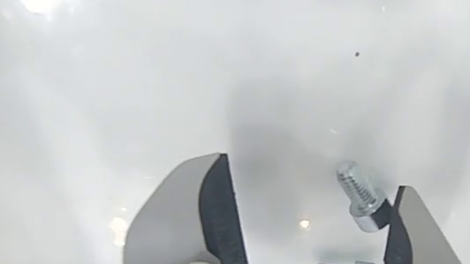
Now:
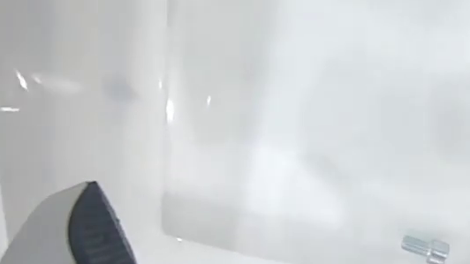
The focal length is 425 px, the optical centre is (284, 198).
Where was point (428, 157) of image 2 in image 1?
[321, 173]
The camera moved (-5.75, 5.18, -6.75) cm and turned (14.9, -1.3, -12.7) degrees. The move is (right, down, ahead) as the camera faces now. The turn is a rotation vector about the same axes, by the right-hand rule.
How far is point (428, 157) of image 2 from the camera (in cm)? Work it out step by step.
In image 1: (321, 173)
Lens distortion: small
Corrected for the turn = (321, 173) rotated by (-14.9, 1.3, 12.7) degrees = (324, 294)
Shift in y = 294 - 157 = 137 px
Pixels from centre = 294 - 198 = 96 px
Depth = (focal length · move down - pixels from centre · move ahead) / shift = (425 · 5.18 - 96 · (-6.75)) / 137 = (2201.5 - (-648)) / 137 = 2849.5 / 137 = 20.8 cm
